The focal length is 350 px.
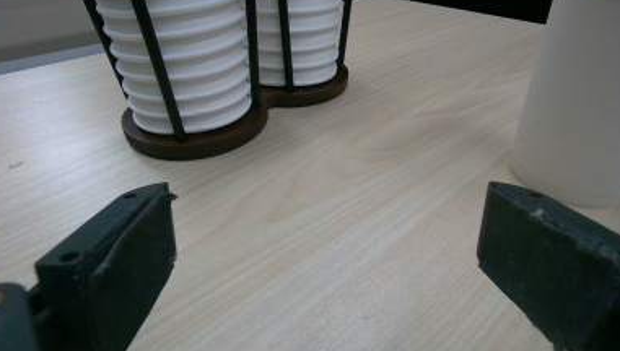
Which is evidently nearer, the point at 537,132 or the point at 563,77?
the point at 563,77

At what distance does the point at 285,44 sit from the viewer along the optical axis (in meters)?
0.259

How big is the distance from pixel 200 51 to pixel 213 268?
121 millimetres

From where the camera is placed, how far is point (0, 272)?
153 millimetres

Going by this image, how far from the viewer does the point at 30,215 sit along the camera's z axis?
0.599 ft

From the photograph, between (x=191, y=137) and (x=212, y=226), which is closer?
(x=212, y=226)

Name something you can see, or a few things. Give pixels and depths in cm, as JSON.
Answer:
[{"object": "cup", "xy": [586, 91], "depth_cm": 17.0}]

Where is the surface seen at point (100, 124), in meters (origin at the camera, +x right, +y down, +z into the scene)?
(-0.160, -0.039, 0.262)

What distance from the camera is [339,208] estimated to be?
0.631ft

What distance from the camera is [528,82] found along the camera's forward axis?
33.4 centimetres

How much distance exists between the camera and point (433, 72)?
1.153 feet

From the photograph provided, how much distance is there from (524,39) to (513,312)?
0.413m

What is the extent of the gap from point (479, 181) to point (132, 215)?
0.196 m

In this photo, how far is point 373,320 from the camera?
14.1 centimetres

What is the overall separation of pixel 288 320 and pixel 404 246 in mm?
67

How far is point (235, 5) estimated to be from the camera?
205mm

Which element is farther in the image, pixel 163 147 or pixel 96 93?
pixel 96 93

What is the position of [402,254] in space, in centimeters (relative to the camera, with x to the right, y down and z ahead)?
(4.4, 3.7, 16.8)
